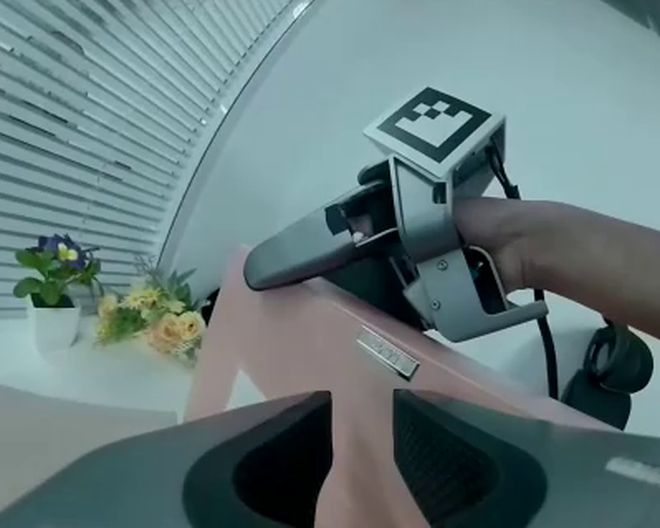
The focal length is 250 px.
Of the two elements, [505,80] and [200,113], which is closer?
[200,113]

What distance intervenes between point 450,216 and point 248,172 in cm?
55.0

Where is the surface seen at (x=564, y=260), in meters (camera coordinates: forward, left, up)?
(0.106, -0.134, 0.002)

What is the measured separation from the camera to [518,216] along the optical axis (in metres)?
0.117

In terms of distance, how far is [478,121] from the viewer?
11.8 cm

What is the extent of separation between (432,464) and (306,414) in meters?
0.050

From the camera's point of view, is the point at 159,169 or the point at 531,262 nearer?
the point at 531,262

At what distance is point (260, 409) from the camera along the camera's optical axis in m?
0.087

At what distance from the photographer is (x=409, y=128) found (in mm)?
133

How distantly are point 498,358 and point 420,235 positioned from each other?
588 mm

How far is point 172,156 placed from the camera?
1.445 feet

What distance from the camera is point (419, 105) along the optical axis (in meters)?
0.137

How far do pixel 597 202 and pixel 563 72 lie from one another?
1.536ft

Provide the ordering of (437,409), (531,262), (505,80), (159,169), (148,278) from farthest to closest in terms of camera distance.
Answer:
1. (505,80)
2. (159,169)
3. (148,278)
4. (531,262)
5. (437,409)

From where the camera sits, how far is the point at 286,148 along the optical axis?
636mm

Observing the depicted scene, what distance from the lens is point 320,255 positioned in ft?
0.476

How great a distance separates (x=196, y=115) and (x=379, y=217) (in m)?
0.497

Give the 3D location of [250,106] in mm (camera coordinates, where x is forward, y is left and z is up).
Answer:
(475, 175, 326)

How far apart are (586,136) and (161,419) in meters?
1.059

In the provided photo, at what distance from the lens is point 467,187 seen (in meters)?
0.160

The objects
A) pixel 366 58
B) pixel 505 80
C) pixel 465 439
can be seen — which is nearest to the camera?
pixel 465 439

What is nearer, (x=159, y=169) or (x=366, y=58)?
(x=159, y=169)

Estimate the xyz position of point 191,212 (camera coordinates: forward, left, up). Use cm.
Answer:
(47.9, 28.0, 10.1)
